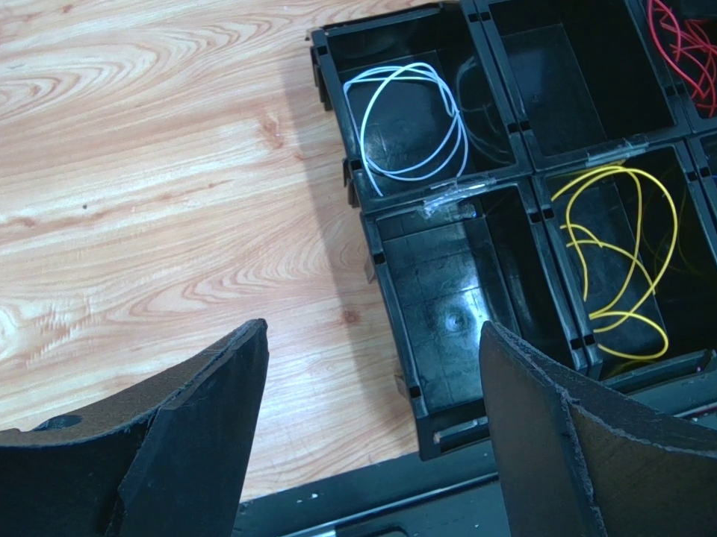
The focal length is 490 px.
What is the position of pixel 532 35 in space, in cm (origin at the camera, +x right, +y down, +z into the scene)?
(15.8, -21.1, 43.1)

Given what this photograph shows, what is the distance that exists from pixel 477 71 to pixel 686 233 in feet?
0.637

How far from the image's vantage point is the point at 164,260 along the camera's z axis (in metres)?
0.396

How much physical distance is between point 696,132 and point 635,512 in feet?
1.195

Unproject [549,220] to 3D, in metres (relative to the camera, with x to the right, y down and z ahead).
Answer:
(0.130, -0.033, 0.325)

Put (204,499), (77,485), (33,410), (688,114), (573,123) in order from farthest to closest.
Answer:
(573,123) > (33,410) > (688,114) > (204,499) > (77,485)

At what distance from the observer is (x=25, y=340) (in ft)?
1.259

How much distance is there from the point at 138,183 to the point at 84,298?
0.333 ft

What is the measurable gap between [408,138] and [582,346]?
0.217 metres

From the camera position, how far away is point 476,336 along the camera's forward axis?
0.390 m

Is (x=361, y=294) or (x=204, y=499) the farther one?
(x=361, y=294)

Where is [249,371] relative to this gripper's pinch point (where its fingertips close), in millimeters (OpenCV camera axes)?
(-33, 6, -23)

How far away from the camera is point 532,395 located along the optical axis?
0.097m

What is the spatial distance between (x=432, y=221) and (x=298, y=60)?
0.184m

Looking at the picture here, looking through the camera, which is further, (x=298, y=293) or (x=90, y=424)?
(x=298, y=293)

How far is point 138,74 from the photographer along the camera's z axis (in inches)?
16.50

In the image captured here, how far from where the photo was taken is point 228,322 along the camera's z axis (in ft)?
1.276

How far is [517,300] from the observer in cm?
38.6

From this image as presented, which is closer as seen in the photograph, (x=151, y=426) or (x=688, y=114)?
(x=151, y=426)

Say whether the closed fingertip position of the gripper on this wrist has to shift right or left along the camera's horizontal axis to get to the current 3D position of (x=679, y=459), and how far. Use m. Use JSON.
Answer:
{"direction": "right", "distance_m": 0.030}

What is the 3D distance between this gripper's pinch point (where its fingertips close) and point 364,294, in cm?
24.5

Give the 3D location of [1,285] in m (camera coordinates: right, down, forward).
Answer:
(-0.282, 0.013, 0.390)

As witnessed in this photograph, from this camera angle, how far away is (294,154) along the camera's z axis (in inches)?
16.20

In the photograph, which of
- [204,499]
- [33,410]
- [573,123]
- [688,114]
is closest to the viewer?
[204,499]

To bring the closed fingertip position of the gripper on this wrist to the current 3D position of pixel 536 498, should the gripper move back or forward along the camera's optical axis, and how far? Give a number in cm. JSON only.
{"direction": "back", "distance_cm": 5.5}

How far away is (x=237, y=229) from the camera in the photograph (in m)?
0.401

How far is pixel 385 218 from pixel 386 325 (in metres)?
0.106
